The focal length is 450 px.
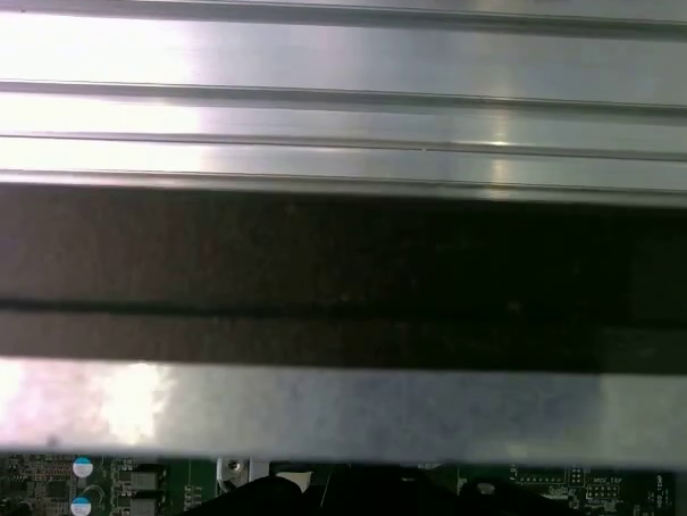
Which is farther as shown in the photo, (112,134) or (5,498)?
(112,134)

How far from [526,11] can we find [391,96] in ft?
0.24

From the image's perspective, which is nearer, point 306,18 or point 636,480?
point 636,480

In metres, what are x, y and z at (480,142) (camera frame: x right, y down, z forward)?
(0.065, -0.054, 0.213)

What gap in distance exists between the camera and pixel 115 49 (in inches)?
8.19

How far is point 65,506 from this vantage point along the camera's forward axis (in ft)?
0.57

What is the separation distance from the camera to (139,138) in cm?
21.0

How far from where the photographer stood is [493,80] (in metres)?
0.21

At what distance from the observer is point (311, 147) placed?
0.696 ft

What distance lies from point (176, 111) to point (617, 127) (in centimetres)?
20.9

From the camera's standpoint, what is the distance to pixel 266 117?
21.1cm

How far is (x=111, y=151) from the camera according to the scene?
21.0 cm

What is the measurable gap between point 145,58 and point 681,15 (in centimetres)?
25.3

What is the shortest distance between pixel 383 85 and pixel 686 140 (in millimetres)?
148

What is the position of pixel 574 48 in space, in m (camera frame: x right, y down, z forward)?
(0.109, -0.099, 0.213)

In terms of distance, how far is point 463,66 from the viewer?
0.21 meters

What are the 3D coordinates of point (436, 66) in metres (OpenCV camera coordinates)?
(0.043, -0.089, 0.211)

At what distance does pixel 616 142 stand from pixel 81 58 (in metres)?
0.25

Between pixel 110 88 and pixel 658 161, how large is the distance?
261 millimetres

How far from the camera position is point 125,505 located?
173 mm

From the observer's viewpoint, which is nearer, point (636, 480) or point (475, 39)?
point (636, 480)
